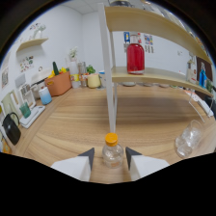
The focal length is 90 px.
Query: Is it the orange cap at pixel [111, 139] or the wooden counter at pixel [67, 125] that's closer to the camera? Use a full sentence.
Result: Of the orange cap at pixel [111, 139] and the wooden counter at pixel [67, 125], the shallower in depth is the orange cap.
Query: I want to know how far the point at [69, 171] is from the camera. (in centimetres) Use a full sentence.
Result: From the viewpoint of this photo, the point at [69, 171] is 5.8 centimetres away.
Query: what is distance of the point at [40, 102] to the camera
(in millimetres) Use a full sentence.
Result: Seen from the camera, the point at [40, 102] lies at a depth of 496 millimetres.
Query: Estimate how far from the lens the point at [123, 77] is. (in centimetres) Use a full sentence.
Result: The point at [123, 77] has a depth from the camera of 14.5 centimetres.
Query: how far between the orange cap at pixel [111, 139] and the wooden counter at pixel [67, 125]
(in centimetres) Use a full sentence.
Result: A string stretched from the orange cap at pixel [111, 139] to the wooden counter at pixel [67, 125] would measure 22.5 centimetres.
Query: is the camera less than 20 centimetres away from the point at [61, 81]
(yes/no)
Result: no
